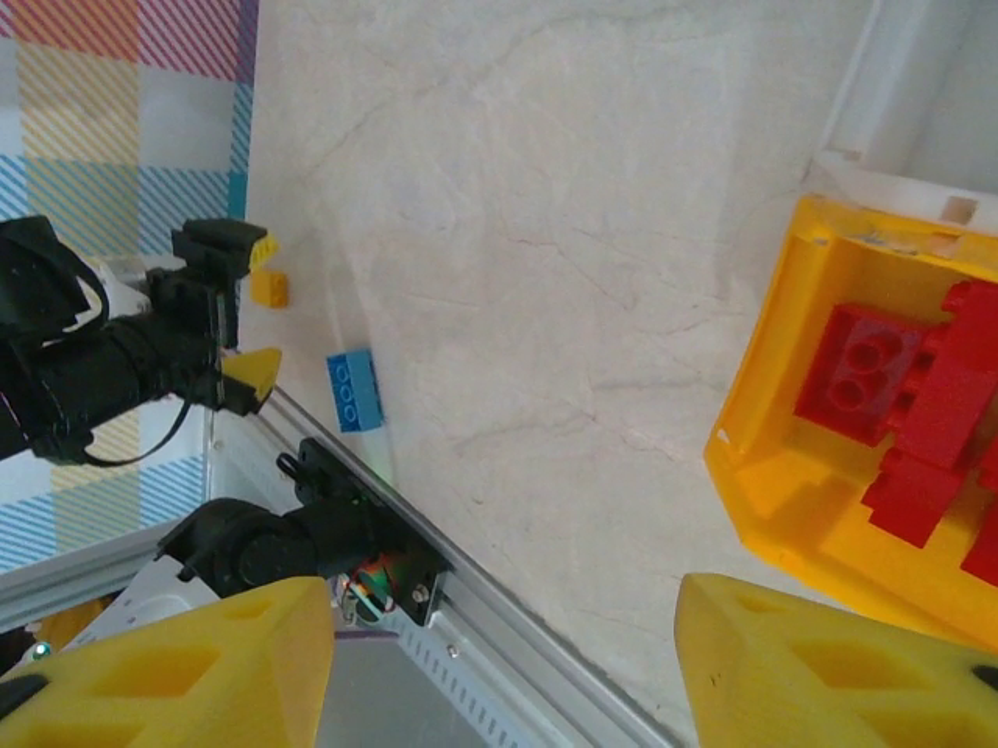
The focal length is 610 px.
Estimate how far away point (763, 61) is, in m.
0.263
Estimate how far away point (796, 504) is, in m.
0.238
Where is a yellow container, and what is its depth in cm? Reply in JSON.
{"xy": [791, 479], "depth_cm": 25.5}
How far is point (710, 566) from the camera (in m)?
0.319
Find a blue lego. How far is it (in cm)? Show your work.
Location: (351, 370)
Edges: (347, 353), (363, 431)
Apparent size = sqrt((363 - 347)^2 + (431 - 353)^2) = 80 px
Physical size ≈ 6.2 cm
Distance from the camera = focal length * physical size / apparent size = 610 * 6.2 / 80 = 47.3 cm
